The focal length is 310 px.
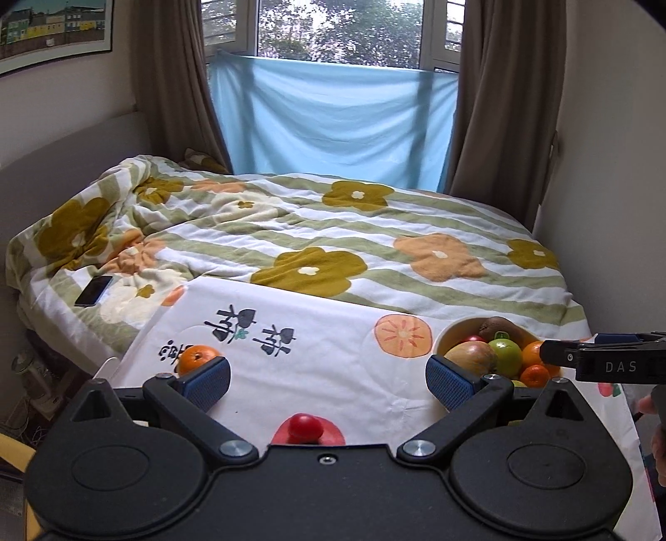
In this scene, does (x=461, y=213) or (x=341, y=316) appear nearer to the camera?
(x=341, y=316)

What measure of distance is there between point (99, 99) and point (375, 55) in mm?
1407

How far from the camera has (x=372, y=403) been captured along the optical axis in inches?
12.93

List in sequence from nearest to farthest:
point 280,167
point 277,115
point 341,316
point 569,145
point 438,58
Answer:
1. point 341,316
2. point 569,145
3. point 438,58
4. point 277,115
5. point 280,167

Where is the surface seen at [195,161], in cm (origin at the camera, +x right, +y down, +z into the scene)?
(-74.7, -72.2, 154.1)

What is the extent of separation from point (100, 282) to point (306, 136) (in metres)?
1.229

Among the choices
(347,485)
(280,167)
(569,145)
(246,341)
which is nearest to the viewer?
(347,485)

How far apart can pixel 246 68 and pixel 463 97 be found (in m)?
1.117

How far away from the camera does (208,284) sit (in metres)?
0.479

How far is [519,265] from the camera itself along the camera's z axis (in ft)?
2.932

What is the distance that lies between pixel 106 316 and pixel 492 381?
0.816m

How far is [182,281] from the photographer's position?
779mm

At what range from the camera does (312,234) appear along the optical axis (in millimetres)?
993

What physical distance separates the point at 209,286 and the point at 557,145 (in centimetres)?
151.5

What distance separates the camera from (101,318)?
2.043 feet

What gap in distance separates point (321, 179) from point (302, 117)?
1.456 feet

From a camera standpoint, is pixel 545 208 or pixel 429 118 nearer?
pixel 545 208

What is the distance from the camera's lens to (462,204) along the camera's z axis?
3.925 ft

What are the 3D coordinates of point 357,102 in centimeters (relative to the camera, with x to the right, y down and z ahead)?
(14.9, -94.1, 136.4)

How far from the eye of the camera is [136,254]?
86.9cm

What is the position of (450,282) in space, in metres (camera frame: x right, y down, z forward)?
(0.340, -0.017, 0.817)

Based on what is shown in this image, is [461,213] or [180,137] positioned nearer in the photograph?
[461,213]

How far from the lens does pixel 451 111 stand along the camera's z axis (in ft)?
4.281
